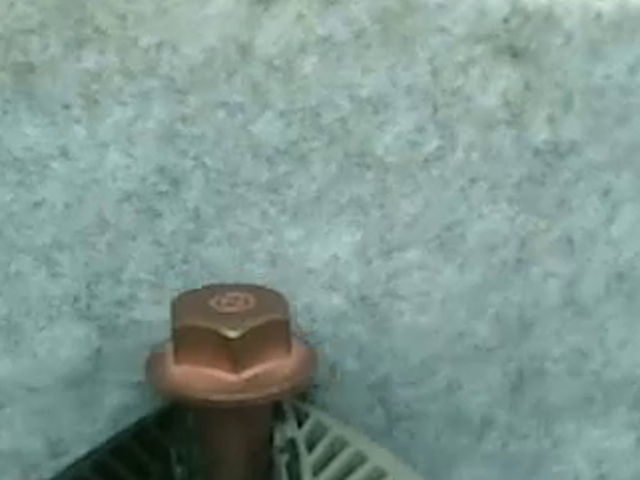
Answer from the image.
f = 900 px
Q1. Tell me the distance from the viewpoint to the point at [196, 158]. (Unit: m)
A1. 0.115 m

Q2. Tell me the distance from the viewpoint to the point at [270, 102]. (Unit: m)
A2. 0.114 m

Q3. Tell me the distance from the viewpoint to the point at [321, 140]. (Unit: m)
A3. 0.116 m

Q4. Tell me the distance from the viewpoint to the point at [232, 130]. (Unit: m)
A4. 0.115 m

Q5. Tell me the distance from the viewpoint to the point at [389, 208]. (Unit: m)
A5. 0.118 m

